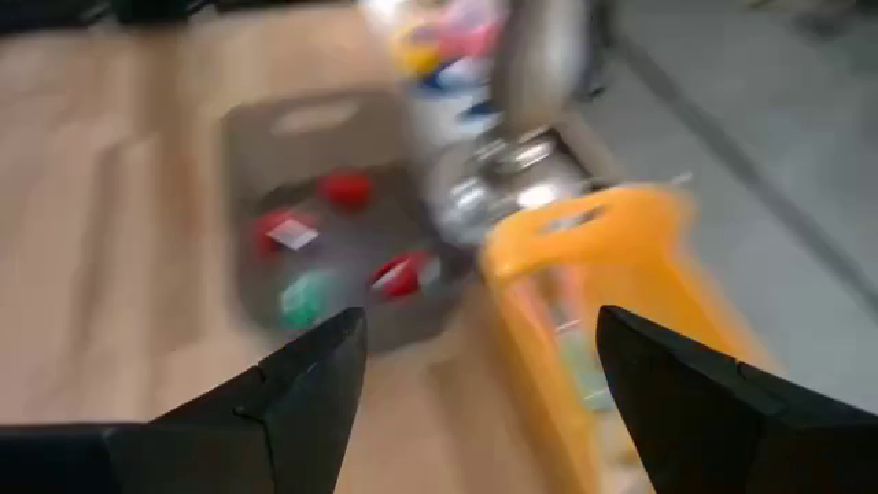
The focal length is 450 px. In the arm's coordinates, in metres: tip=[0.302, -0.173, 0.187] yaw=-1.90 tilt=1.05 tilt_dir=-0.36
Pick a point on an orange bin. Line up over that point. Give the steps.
Orange bin: at (601, 239)
Spot straight below the gripper: (450, 489)
Offset right in the picture ≈ 0.108 m
Offset up in the picture ≈ 0.156 m
Picture right, in the arm's axes = (cos(yaw), sin(yaw)) = (cos(-1.90), sin(-1.90)) = (-0.323, -0.946)
Picture up, in the arm's axes = (-sin(yaw), cos(yaw)) = (0.946, -0.323)
Move = offset right × picture right + offset up × picture up = 0.108 × (-0.323, -0.946) + 0.156 × (0.946, -0.323) = (0.113, -0.153) m
New position = tip + move = (0.302, -0.173) + (0.113, -0.153) = (0.415, -0.326) m
Length of the move = √(0.113² + (-0.153)²) = 0.190 m
Lined up before moving (within 0.02 m)? 0.190 ≥ 0.02, so no
